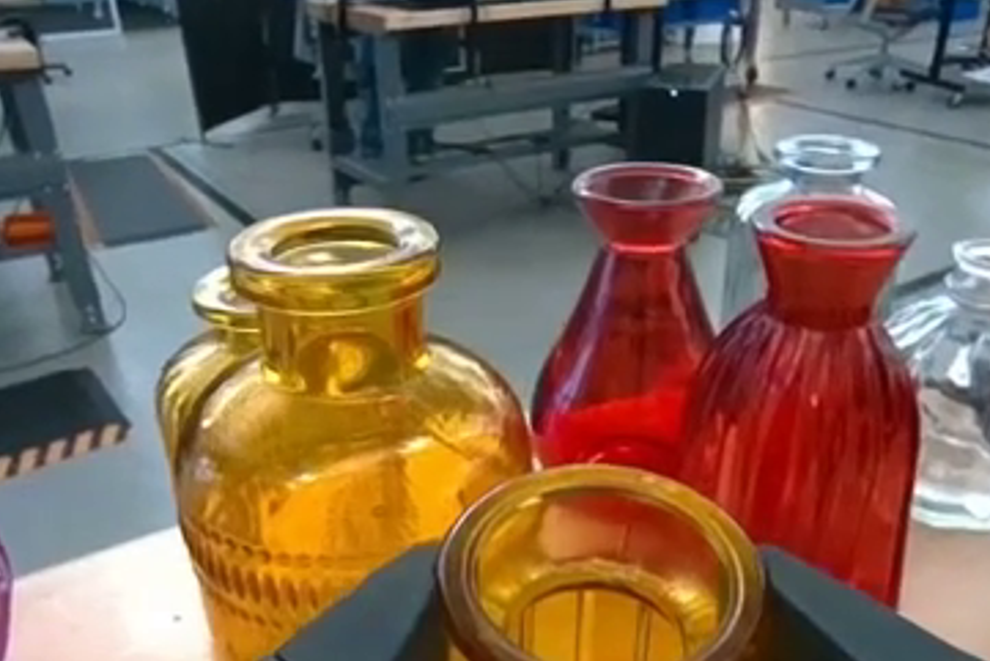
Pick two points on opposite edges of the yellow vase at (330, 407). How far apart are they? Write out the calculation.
Real size ≈ 5.8 cm
Edge pixels: (173, 485), (456, 345)
Size in the image = √((456 - 173)² + (485 - 345)²) = 316 px
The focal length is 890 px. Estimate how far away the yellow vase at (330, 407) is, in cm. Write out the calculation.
Depth = focal length × real size / size in the image = 890 × 5.8 / 316 = 16.3 cm
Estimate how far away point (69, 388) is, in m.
2.562
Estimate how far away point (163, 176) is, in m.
4.366
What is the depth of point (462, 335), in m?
2.888
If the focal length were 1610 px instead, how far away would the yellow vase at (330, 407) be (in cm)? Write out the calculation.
Depth = focal length × real size / size in the image = 1610 × 5.8 / 316 = 29.6 cm
